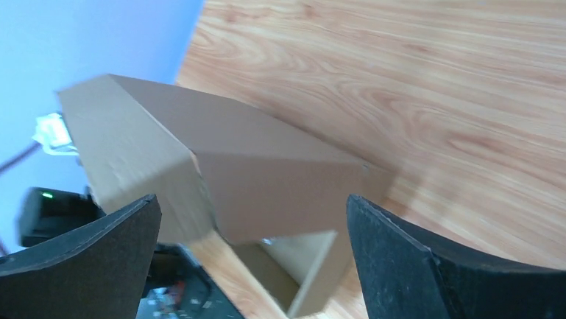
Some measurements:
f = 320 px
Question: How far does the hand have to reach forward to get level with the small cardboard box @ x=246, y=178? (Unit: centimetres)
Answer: 4.4

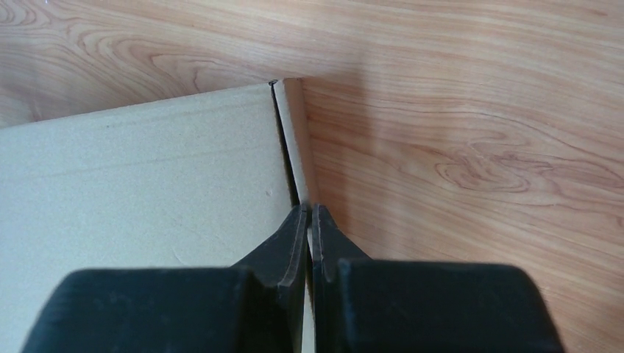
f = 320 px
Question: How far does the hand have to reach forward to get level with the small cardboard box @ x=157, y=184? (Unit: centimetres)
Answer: 2.5

